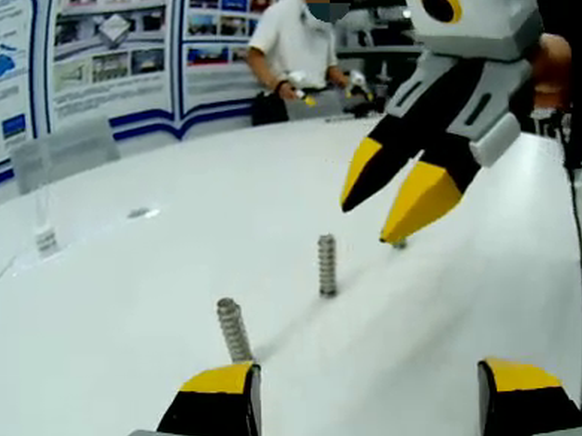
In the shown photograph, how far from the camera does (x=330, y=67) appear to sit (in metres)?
1.60

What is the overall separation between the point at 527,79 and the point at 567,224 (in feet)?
1.23

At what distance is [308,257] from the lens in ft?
1.12

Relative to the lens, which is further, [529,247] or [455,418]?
[529,247]

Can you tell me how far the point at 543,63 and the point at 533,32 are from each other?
0.083ft

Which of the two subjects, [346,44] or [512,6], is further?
[346,44]

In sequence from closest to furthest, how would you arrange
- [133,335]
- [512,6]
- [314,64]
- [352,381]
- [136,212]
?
[512,6]
[352,381]
[133,335]
[136,212]
[314,64]

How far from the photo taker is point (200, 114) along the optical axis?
2361 mm

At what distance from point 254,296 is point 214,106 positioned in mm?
2426

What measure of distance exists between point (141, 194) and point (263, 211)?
293 mm

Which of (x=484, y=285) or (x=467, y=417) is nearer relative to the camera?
(x=467, y=417)

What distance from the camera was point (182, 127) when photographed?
2.29 metres

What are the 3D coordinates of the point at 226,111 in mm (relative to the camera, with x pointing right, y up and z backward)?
(-571, 876, -2517)

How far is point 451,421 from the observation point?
0.476ft

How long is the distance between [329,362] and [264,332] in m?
0.06

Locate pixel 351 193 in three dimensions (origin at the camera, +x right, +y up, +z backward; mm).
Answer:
(37, 15, -193)

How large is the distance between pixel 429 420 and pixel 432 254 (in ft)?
0.68

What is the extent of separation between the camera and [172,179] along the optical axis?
664 millimetres

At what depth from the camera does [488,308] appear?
23.0cm

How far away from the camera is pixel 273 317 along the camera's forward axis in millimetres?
258

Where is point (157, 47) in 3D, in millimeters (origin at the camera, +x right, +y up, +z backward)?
(-1020, 1181, -1890)

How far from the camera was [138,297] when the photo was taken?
0.29 meters

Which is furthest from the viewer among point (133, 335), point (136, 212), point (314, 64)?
point (314, 64)
